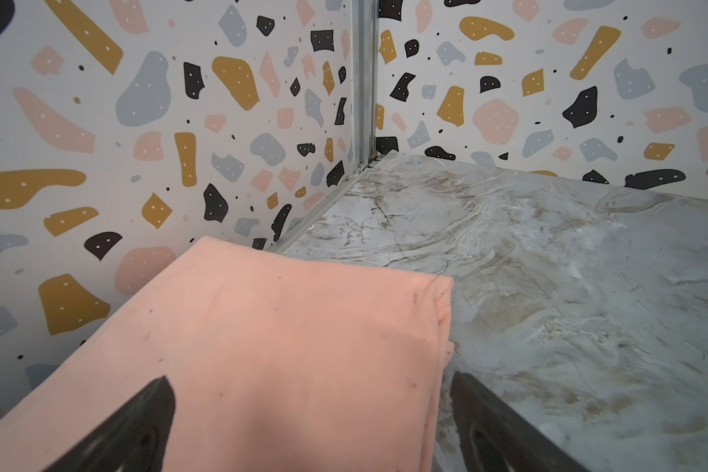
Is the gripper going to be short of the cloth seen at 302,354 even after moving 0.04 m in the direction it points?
yes
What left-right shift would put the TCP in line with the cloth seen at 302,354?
left: 0.005 m
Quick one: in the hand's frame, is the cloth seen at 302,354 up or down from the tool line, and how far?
down: 0.044 m
